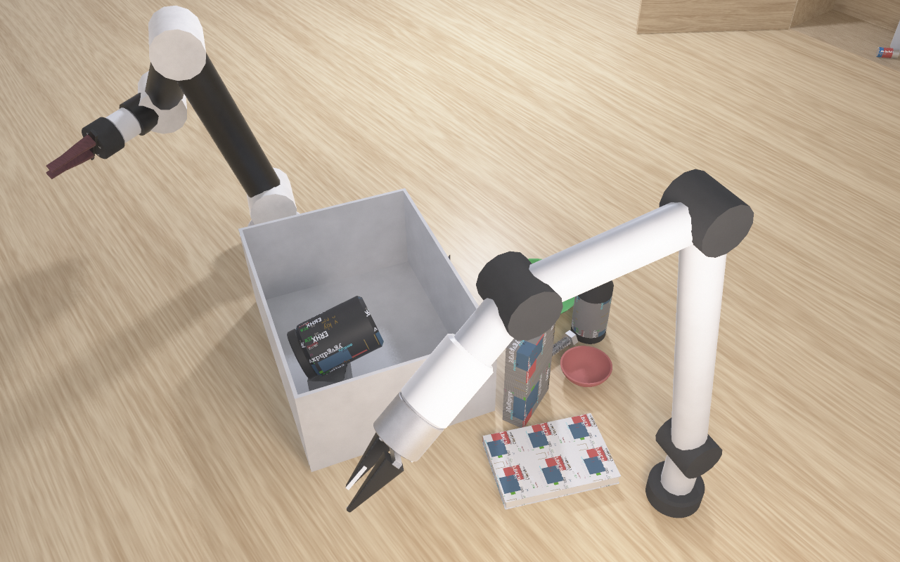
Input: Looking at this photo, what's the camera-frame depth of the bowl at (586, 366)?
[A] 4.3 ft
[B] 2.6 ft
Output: A
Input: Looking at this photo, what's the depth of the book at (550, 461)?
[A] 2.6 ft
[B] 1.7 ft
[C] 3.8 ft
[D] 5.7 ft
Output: C
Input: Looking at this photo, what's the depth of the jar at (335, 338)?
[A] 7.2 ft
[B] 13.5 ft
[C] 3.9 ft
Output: C
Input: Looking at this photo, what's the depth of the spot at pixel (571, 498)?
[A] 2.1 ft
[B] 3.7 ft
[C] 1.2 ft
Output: B
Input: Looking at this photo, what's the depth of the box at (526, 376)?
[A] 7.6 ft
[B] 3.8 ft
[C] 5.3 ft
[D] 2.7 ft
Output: B
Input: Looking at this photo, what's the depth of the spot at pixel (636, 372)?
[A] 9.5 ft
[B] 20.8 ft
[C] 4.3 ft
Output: C
